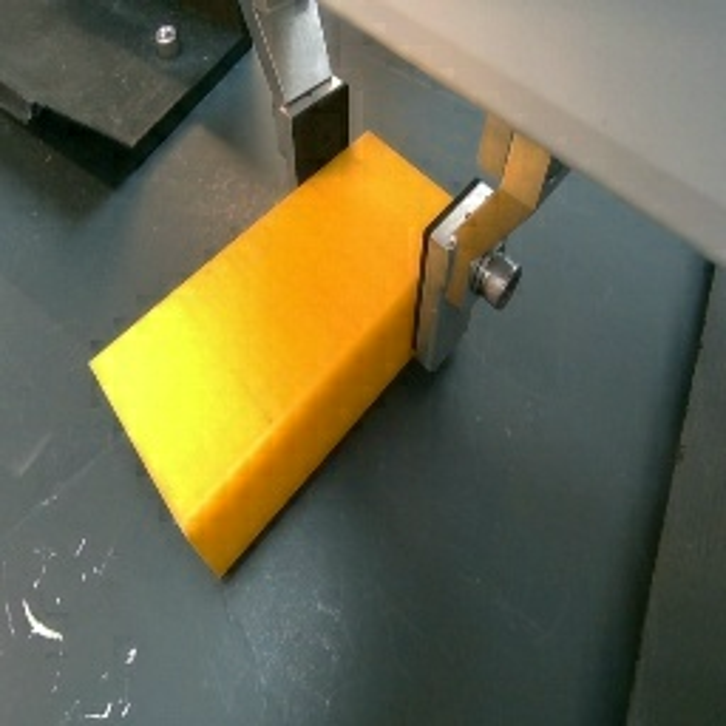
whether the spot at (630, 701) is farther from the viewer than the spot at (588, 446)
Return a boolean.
False
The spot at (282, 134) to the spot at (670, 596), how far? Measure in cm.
Approximately 14.8 cm.
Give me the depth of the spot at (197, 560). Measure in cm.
Approximately 12.0 cm.
